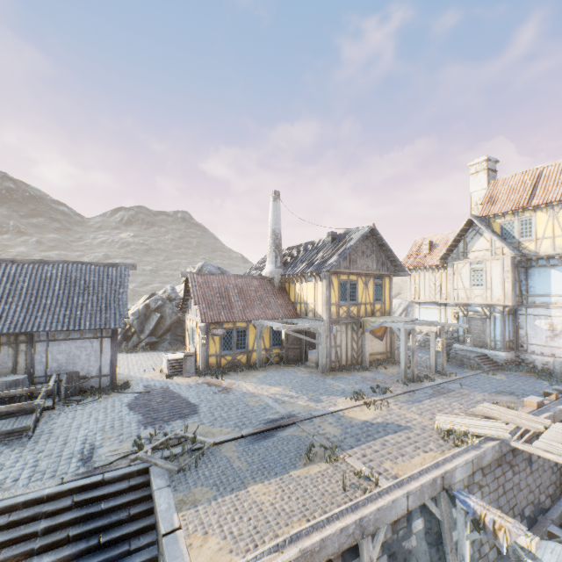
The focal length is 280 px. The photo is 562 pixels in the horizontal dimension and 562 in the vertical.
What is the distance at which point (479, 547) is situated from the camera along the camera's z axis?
7.70 meters

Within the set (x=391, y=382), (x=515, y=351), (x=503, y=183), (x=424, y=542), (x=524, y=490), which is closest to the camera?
(x=424, y=542)

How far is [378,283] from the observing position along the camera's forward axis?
18.8 meters

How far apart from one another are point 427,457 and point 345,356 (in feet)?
30.2

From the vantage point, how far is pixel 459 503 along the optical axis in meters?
6.81

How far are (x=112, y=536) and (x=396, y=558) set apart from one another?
6290 millimetres

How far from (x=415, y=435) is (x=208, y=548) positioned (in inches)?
276

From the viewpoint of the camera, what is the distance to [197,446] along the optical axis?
328 inches

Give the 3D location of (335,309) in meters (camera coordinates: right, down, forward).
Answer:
(3.23, 1.71, 16.81)

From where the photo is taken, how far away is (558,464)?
10836 mm

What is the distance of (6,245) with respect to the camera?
66000 mm

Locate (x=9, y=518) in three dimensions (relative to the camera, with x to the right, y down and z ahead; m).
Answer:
(-5.72, 5.00, 5.91)

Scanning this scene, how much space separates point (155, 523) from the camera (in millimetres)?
6543

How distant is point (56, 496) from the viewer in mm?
6465

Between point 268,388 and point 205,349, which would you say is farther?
point 205,349

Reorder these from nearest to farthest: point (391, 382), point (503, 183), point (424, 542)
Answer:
point (424, 542)
point (391, 382)
point (503, 183)

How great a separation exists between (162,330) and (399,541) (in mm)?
20557

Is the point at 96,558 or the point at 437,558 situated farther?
the point at 437,558

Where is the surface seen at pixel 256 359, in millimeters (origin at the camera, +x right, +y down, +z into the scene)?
(-1490, 4851, 17344)

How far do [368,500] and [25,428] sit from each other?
10271 millimetres

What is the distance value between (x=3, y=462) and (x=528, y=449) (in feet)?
48.6

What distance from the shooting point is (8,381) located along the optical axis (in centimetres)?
1054

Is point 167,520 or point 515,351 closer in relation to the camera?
point 167,520
